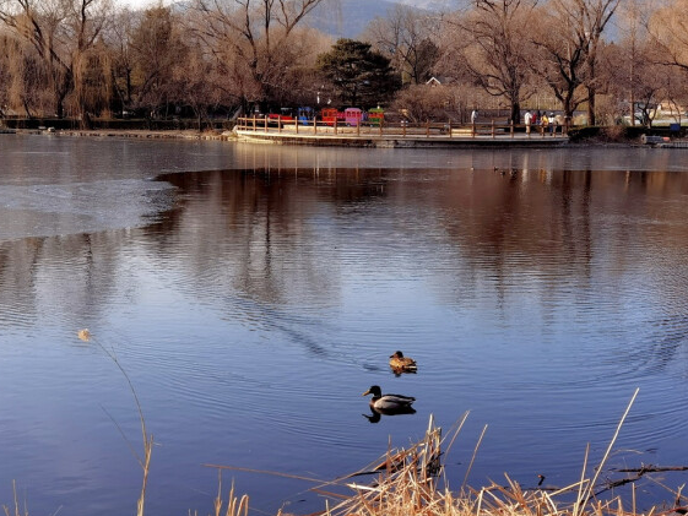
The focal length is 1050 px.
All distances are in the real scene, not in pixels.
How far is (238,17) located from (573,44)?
18.1m

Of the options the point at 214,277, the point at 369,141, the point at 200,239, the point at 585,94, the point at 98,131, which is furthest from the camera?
the point at 585,94

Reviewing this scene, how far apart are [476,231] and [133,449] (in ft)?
33.5

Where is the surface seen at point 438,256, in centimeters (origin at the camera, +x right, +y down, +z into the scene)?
(122, -2, 1357)

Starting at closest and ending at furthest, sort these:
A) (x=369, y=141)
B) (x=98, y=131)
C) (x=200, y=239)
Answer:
(x=200, y=239) → (x=369, y=141) → (x=98, y=131)

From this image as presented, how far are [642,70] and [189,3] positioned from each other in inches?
944

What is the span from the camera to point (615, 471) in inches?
243

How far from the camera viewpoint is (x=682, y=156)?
3746cm

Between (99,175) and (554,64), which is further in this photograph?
(554,64)

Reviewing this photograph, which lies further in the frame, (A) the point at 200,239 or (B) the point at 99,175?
(B) the point at 99,175

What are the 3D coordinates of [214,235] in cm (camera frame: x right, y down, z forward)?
(-188, -32, 1515)

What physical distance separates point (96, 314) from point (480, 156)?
92.2 feet

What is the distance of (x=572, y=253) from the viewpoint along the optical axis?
13.9m

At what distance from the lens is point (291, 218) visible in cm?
1734

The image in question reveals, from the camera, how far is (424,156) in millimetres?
36696

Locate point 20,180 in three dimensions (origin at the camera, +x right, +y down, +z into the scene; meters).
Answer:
(-7.34, -1.75, 23.75)

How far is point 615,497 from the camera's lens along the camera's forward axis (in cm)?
571

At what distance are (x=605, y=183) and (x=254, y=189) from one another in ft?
28.1

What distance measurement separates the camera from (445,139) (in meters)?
42.7

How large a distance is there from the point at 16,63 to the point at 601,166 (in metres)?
34.9

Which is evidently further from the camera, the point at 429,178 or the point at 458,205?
the point at 429,178

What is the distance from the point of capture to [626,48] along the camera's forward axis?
51.2 metres

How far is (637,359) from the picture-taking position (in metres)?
8.65
